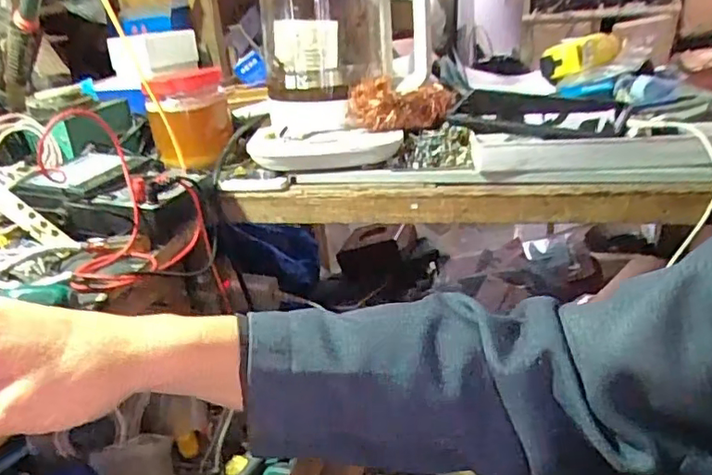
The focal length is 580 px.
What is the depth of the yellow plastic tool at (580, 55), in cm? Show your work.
Opposite edges: (540, 71), (621, 40)
Physical size parallel to the image plane ≈ 9.9 cm
Size in pixels = √((621 − 540)² + (71 − 40)²) = 87 px
Depth = focal length × physical size / size in pixels = 580 × 9.9 / 87 = 66.0 cm
